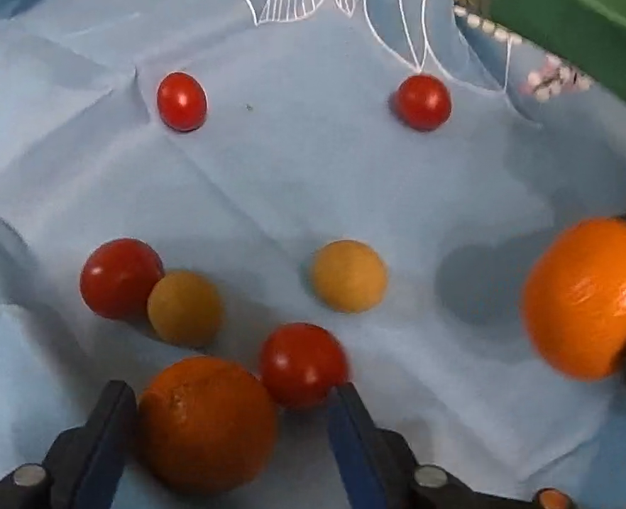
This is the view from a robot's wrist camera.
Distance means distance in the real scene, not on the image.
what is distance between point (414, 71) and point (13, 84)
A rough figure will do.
9 inches
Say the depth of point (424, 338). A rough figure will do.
6 inches
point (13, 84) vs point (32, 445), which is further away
Point (13, 84)
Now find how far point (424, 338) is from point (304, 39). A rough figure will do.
7 inches
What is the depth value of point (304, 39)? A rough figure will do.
10 inches
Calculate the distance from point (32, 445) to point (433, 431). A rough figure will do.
5 inches
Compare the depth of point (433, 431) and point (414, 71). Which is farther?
Point (414, 71)
